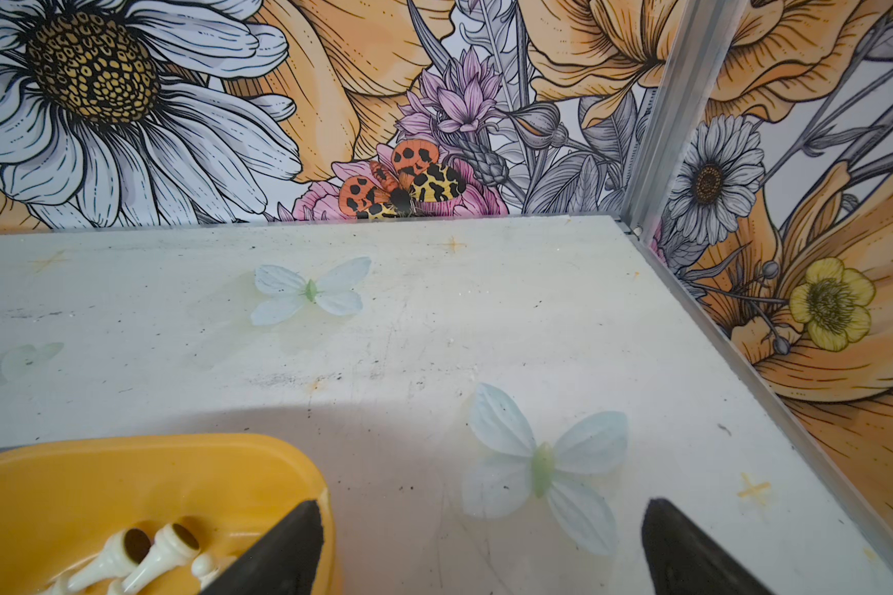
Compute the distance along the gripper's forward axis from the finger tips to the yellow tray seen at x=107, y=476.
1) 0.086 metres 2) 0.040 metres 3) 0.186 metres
2) 0.040 metres
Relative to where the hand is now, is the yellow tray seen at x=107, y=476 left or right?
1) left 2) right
1) left
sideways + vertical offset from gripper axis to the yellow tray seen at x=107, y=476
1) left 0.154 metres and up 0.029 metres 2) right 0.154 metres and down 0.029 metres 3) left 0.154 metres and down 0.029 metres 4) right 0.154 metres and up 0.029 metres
3) left 0.154 metres and down 0.029 metres
